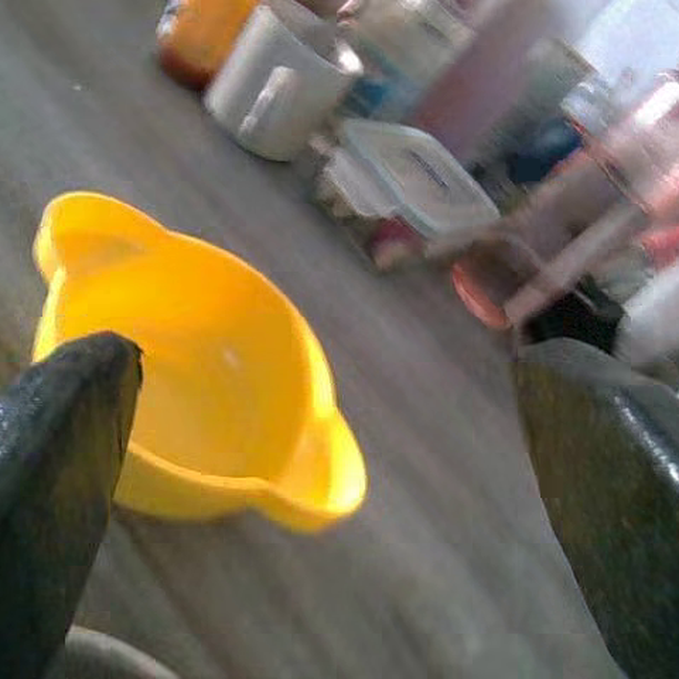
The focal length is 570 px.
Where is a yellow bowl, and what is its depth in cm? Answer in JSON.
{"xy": [193, 368], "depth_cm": 23.5}
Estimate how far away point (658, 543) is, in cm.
6.2
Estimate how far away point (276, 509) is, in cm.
16.7
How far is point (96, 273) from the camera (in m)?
0.202
